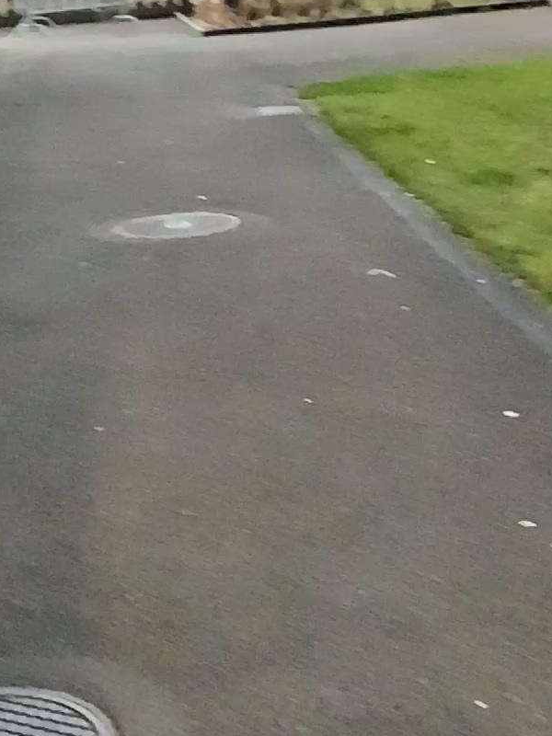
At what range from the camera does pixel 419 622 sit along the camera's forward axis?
3200mm

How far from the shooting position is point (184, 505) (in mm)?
3900

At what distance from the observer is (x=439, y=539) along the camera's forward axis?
3604 mm

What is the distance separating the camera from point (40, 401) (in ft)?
15.6

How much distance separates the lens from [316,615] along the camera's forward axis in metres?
3.26

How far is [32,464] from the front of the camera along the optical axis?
4241 millimetres
